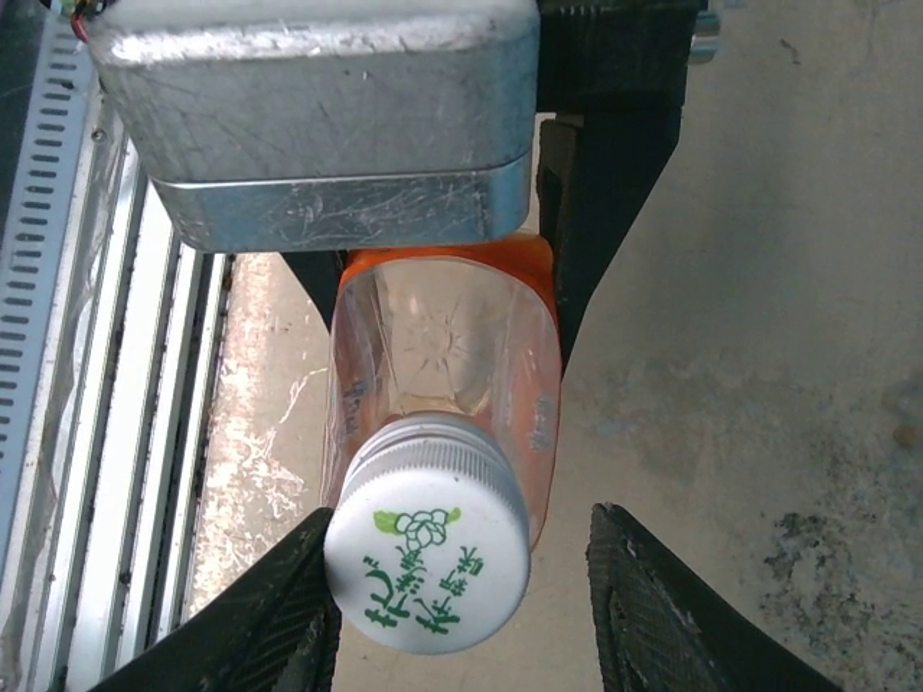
**Question:** I'd like to know the width of the white cap seen at (x=427, y=534). Measure in centimetres.
**Answer:** I'd say 2.8 cm.

**Question:** Work out how far the white cap seen at (x=427, y=534) is from the bottle seen at (x=440, y=443). Measure in centimetres.
**Answer:** Looks like 1.3 cm.

